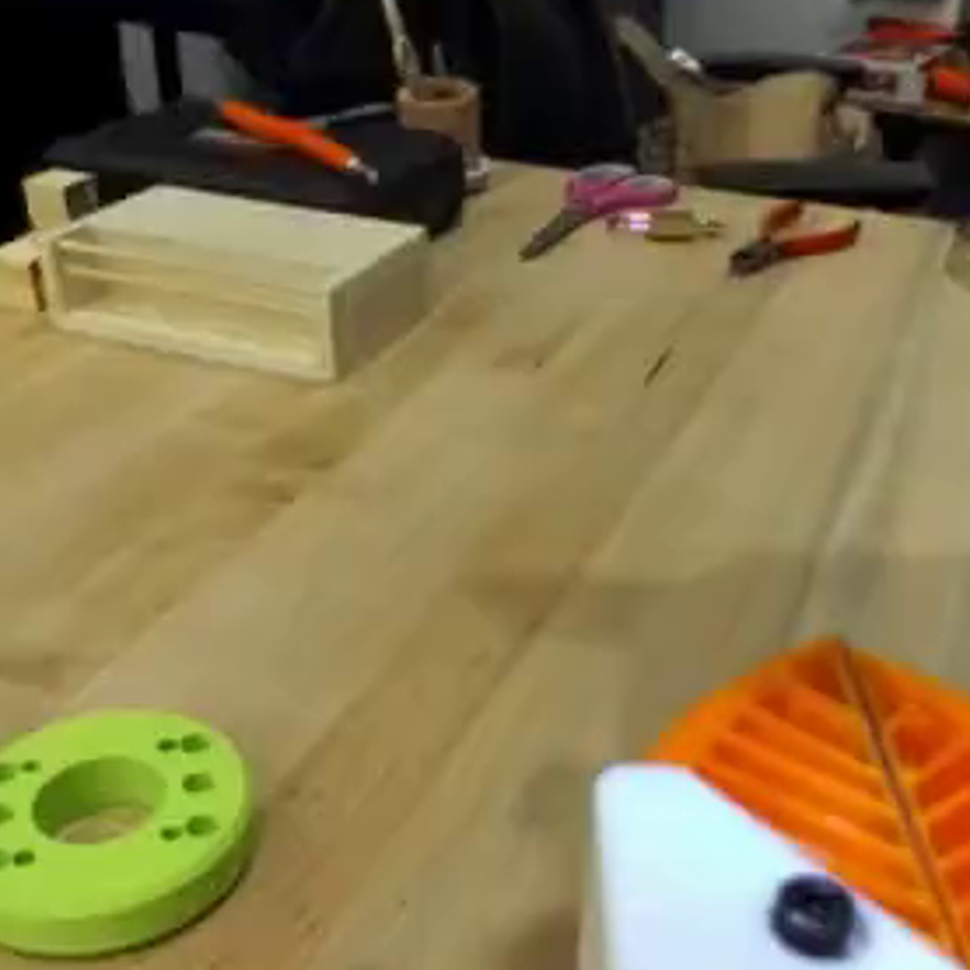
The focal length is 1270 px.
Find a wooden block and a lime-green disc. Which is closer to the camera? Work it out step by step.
Wooden block: at (239, 281), depth ≈ 68.2 cm
Lime-green disc: at (99, 821), depth ≈ 39.2 cm
Comparison: 39.2 < 68.2
Answer: lime-green disc
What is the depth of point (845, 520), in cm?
56.2
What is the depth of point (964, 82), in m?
1.98
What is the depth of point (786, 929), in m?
0.11
